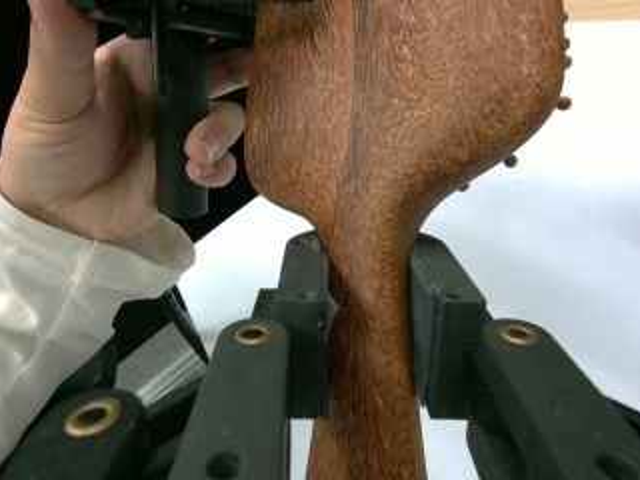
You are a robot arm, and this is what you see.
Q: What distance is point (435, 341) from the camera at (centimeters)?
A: Around 7.3 cm.
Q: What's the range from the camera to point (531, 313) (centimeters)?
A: Maybe 24.8 cm.
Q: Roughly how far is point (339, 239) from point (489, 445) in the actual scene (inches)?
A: That's roughly 1.7 in.
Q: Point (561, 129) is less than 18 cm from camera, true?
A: No.
